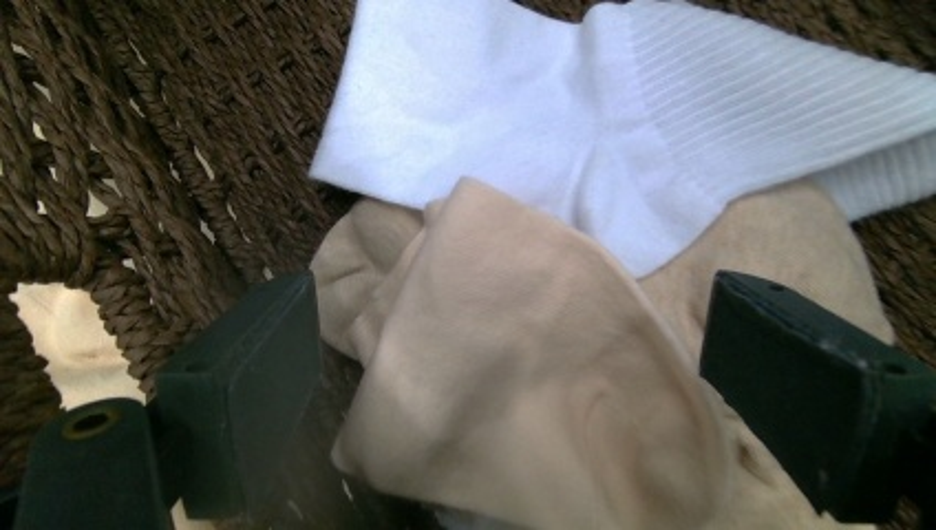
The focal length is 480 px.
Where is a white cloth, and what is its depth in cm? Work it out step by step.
Pixel: (661, 107)
Edges: (350, 49), (893, 205)
Apparent size = sqrt((893 - 350)^2 + (205 - 49)^2) = 565 px
Physical size ≈ 17.7 cm
Depth = focal length * physical size / apparent size = 480 * 17.7 / 565 = 15.0 cm
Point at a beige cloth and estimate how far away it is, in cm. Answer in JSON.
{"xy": [433, 292], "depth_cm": 11.8}
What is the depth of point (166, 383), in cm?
6.1
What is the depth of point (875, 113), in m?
0.125
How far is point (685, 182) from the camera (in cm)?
13.8
